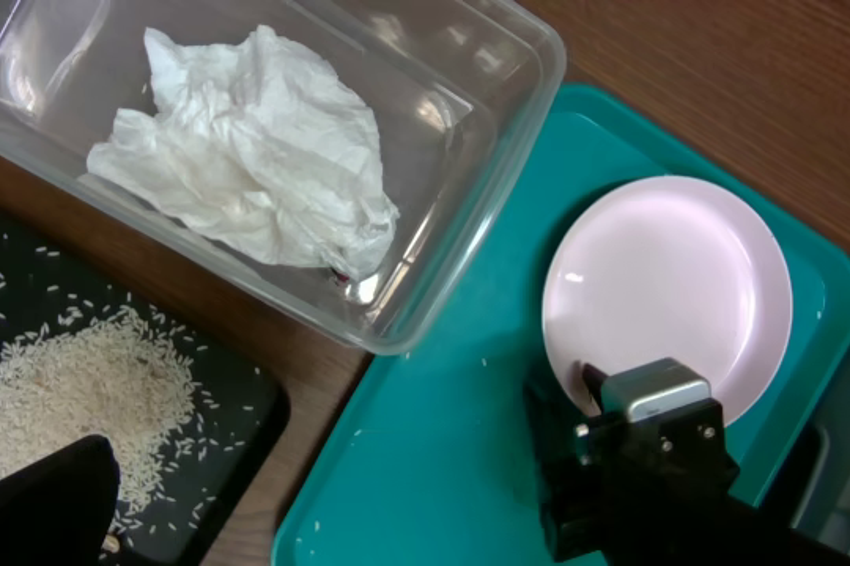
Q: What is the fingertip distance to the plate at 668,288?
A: The plate at 668,288 is 35.9 centimeters away.
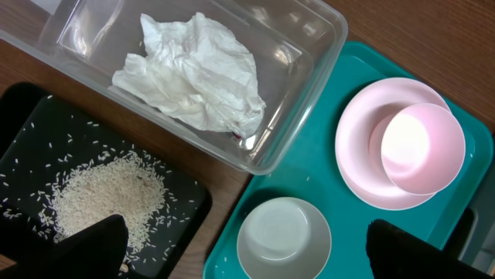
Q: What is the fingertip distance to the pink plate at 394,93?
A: The pink plate at 394,93 is 35.5 centimeters away.
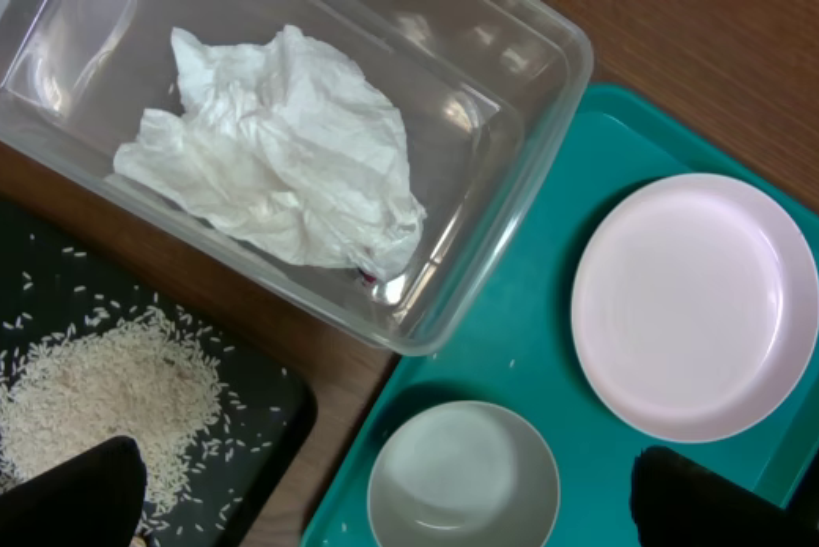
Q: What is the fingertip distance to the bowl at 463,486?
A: The bowl at 463,486 is 28.7 centimeters away.
